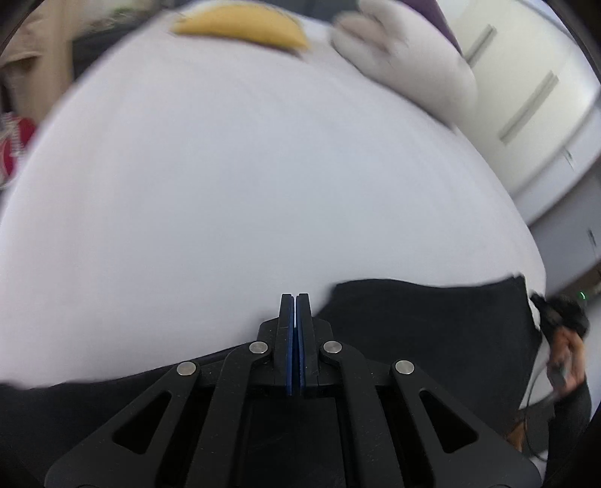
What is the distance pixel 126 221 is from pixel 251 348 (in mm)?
164

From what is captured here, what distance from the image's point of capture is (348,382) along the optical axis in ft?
0.200

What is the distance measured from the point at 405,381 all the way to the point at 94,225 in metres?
0.234

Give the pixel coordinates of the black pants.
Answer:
[431, 330]

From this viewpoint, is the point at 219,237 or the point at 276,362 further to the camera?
the point at 219,237

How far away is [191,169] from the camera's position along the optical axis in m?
0.215

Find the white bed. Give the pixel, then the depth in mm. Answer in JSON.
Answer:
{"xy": [262, 169], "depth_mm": 251}

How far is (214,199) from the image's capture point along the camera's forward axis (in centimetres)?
20.7

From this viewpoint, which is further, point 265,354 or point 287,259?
point 287,259

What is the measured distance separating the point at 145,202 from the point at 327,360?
0.640 feet

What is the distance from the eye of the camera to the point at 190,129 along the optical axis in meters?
0.246

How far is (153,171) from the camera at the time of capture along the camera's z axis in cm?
19.8

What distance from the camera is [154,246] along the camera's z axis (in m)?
0.163

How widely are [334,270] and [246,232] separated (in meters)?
0.087

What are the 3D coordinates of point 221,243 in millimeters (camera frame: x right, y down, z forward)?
(-60, -1, 187)

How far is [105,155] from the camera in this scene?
18.4cm

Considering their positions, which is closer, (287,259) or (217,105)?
(287,259)

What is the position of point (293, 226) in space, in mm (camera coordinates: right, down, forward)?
(-1, -18, 224)

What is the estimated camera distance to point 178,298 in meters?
0.152
